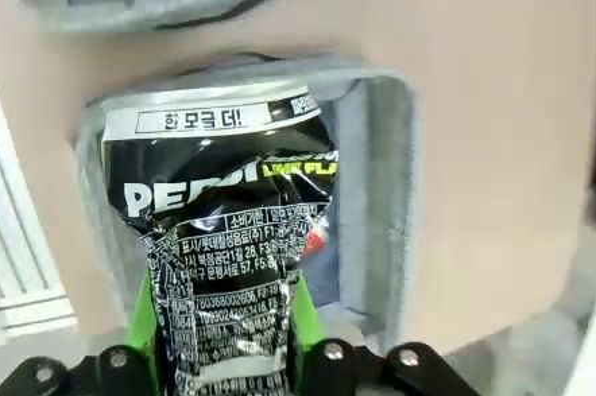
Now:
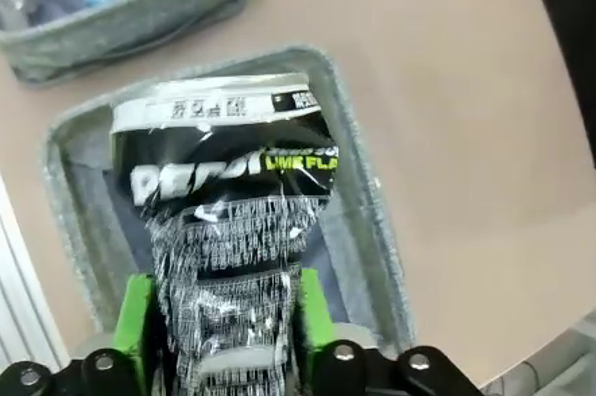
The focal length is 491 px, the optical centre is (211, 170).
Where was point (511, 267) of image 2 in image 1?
[489, 266]
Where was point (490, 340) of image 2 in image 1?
[451, 321]
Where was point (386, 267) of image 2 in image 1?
[395, 280]
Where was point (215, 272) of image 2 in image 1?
moved
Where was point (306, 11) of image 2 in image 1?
out of view
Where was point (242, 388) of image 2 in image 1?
moved
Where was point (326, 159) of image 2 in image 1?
moved
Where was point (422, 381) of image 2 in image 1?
on the gripper
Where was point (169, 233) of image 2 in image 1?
moved
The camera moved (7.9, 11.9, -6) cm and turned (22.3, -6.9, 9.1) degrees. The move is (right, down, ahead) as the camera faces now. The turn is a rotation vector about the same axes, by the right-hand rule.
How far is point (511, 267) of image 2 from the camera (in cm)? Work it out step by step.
Same point in image 1: (489, 266)
Lens distortion: too large to triangulate
Depth by eye ≈ 43.4 cm
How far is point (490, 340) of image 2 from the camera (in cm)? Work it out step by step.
Same point in image 1: (451, 321)
Lens distortion: too large to triangulate
Depth by eye ≈ 43.1 cm
